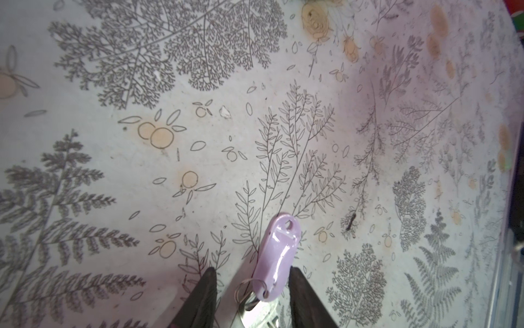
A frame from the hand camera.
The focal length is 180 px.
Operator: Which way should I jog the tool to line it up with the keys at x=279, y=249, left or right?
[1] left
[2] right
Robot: 2
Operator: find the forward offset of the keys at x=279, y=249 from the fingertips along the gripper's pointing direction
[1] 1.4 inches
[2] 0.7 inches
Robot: 2
